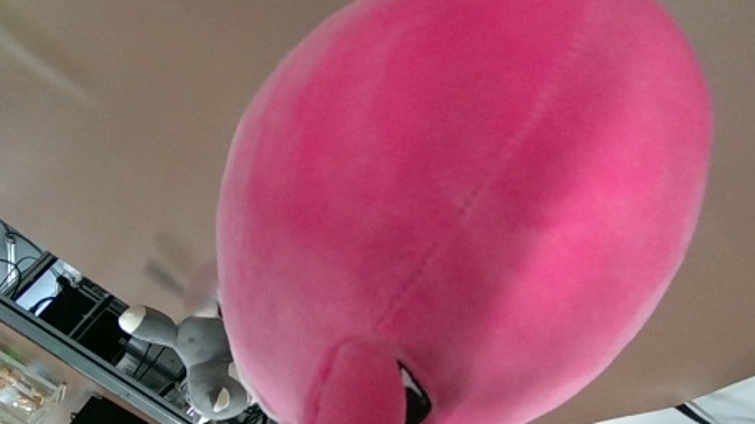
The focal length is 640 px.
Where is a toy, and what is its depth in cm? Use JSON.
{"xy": [467, 172], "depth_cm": 17.4}
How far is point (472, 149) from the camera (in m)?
0.176
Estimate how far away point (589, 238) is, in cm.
17.9
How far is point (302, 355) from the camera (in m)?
0.170
